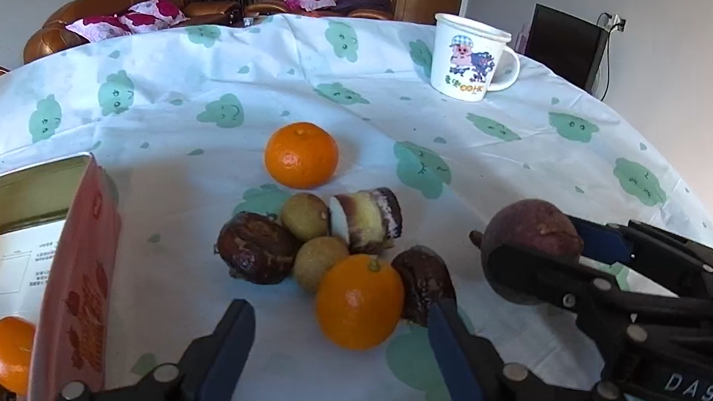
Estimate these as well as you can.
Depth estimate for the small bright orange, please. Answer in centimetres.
Close to 12.3 centimeters.
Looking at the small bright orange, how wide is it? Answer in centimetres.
About 3.5 centimeters.
